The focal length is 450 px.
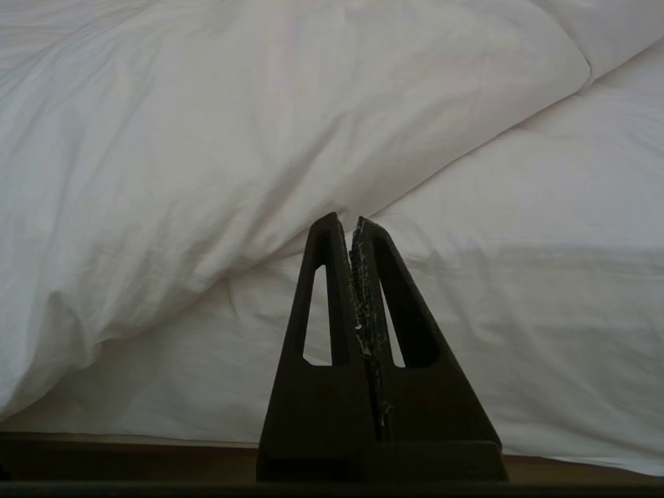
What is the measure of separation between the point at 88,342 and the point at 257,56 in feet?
0.801

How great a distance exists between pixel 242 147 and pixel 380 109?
101 millimetres

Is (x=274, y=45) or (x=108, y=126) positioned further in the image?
(x=274, y=45)

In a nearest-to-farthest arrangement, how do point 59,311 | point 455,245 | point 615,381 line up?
point 59,311 < point 455,245 < point 615,381

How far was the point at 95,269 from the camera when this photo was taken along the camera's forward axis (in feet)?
0.917

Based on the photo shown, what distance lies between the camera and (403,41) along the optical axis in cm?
35.5

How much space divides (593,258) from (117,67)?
38.1cm

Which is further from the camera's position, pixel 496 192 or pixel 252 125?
pixel 496 192

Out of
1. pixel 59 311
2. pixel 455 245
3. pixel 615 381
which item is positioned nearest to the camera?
pixel 59 311

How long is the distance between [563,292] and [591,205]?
0.070 m

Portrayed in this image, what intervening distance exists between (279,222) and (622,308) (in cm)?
26.0

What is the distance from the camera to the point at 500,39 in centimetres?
37.7

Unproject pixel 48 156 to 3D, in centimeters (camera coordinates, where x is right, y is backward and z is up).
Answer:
(-19.5, -29.9, 6.3)

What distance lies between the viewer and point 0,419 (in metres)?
0.305

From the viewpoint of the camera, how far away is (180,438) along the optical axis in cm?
43.4

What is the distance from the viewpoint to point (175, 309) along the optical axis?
0.316 meters

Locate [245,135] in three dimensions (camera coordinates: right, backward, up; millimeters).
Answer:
(-59, -301, 77)

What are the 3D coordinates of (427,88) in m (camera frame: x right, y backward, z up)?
(0.070, -0.335, 0.119)

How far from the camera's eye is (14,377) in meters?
0.285

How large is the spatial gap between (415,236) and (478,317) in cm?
8.0

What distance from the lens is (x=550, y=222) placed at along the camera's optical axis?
334mm

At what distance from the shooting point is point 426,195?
342 mm

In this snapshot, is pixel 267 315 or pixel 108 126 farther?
pixel 267 315
